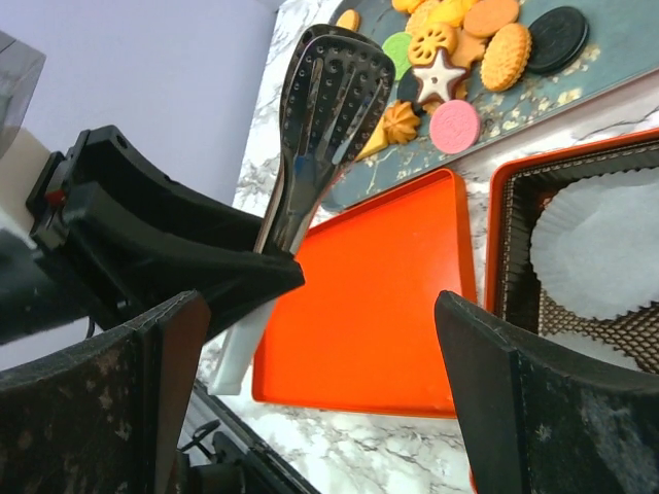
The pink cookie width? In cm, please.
4.2 cm

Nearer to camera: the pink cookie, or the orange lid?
the pink cookie

